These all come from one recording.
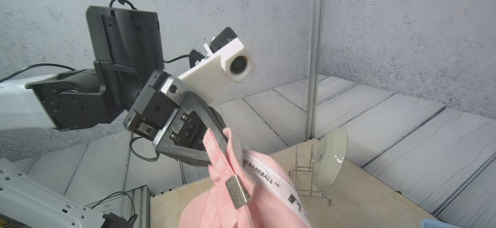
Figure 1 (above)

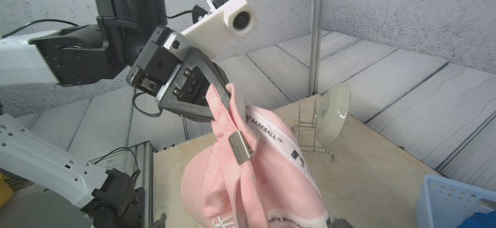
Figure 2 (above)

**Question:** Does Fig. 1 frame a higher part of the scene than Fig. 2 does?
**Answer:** Yes.

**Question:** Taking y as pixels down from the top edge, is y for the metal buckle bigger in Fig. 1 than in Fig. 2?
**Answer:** Yes.

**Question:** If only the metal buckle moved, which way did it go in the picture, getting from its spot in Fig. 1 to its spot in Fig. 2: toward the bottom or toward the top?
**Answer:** Toward the top.

